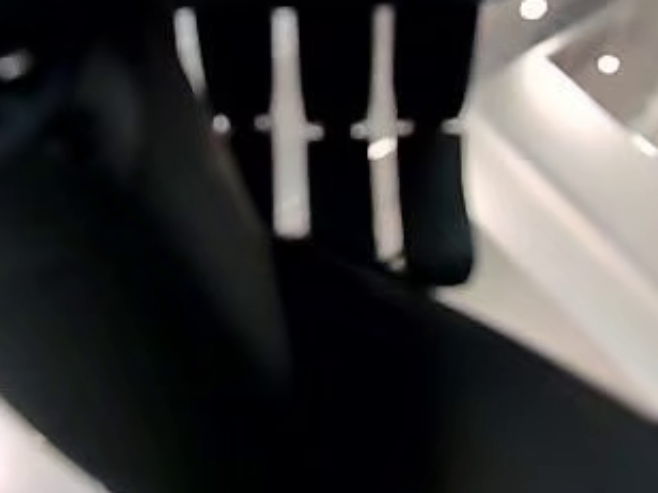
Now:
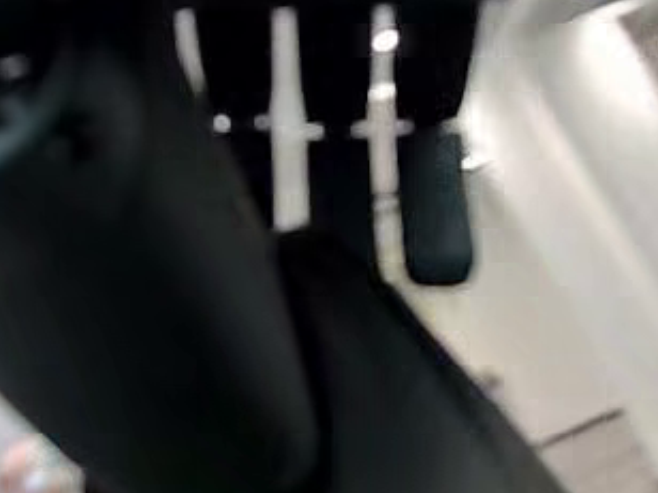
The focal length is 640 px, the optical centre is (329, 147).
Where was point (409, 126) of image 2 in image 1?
moved
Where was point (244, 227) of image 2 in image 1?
on the gripper
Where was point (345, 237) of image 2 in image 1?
on the gripper
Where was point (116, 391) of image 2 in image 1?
on the gripper
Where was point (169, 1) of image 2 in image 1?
on the gripper
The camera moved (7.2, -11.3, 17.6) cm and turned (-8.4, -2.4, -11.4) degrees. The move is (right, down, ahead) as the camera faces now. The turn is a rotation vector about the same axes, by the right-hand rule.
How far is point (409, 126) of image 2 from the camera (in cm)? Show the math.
Same point in image 1: it moved, so can't triangulate
Depth: about 12.2 cm
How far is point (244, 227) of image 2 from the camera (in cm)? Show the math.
Same point in image 1: it moves with the camera, so can't triangulate
Depth: about 7.2 cm
